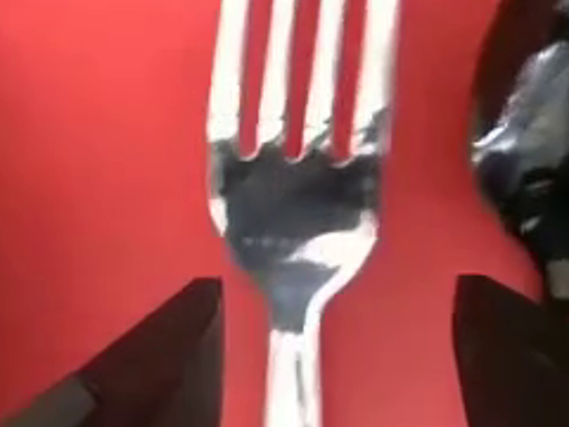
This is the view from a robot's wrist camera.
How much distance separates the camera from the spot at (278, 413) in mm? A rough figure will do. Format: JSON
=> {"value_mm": 131}
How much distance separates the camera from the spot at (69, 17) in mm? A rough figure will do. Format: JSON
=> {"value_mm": 119}
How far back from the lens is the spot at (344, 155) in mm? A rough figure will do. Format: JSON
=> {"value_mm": 112}
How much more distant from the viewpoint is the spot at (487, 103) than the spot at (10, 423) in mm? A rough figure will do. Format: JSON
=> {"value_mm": 31}
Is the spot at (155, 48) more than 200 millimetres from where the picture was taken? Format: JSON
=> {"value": false}
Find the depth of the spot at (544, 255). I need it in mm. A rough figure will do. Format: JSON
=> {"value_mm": 100}
